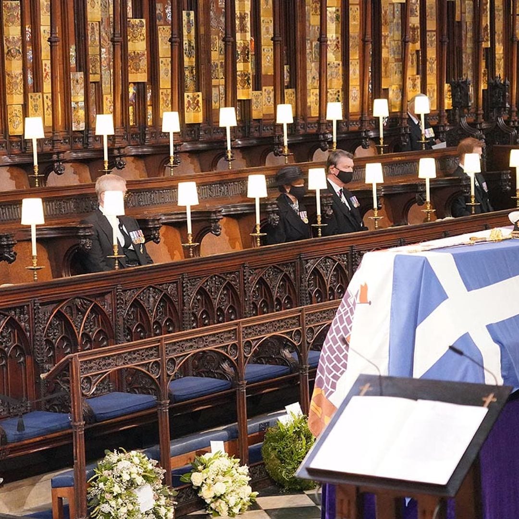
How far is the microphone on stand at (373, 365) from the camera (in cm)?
613.6
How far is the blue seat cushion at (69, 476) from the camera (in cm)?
918.2
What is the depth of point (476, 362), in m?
5.489
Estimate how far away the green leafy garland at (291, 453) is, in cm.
1017.8
